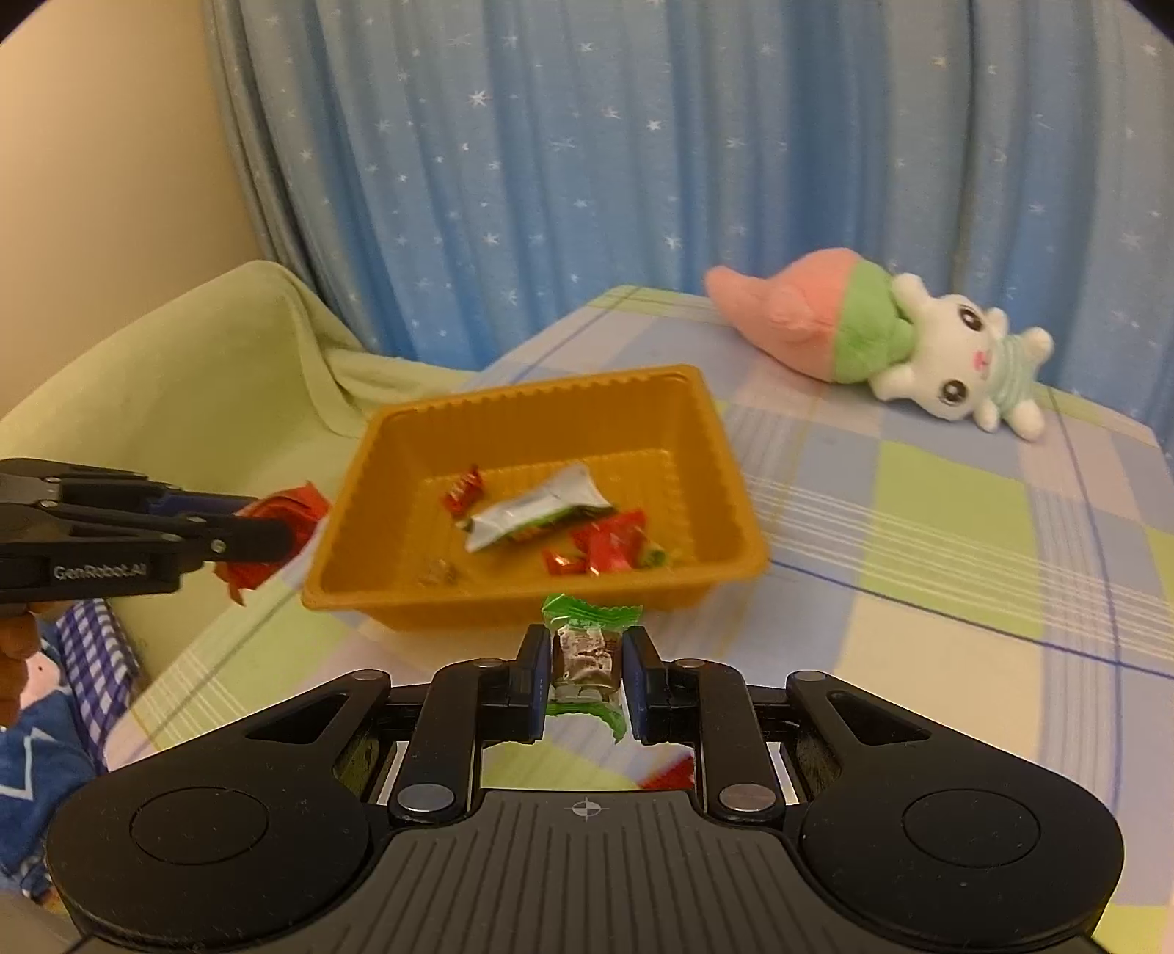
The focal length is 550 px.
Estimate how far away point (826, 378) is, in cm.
49.2
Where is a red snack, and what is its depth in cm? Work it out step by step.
Pixel: (467, 488)
Edge pixels: (447, 509), (481, 476)
Apparent span = sqrt((481 - 447)^2 + (509 - 476)^2) = 47 px
True span: about 3.8 cm
Depth = focal length * true span / apparent span = 550 * 3.8 / 47 = 44.5 cm
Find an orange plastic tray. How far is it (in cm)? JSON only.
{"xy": [650, 439], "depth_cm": 45.0}
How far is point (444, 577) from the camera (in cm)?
37.4
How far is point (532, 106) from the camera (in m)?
0.690
